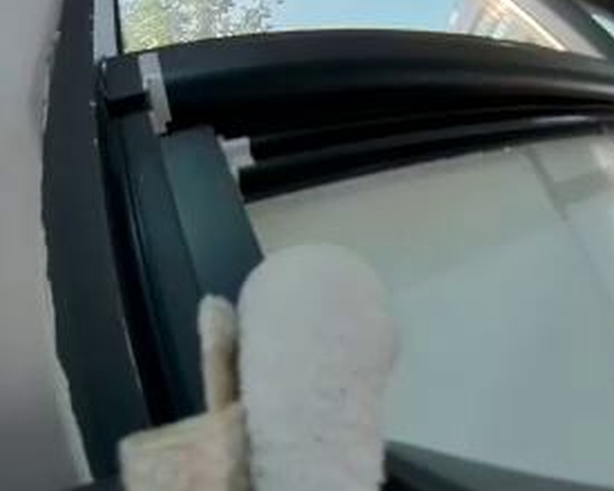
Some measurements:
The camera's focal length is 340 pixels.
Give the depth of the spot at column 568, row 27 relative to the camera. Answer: 58.8 centimetres
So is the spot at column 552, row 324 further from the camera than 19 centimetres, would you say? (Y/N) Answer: Y
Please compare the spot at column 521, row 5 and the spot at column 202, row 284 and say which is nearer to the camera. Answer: The spot at column 202, row 284
